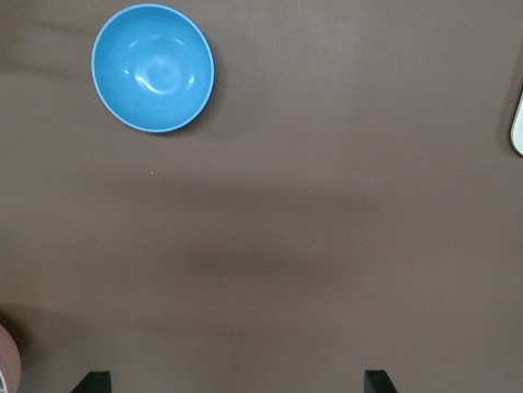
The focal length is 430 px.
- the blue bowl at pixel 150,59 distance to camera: 49.6 centimetres
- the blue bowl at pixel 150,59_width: 13.2 centimetres
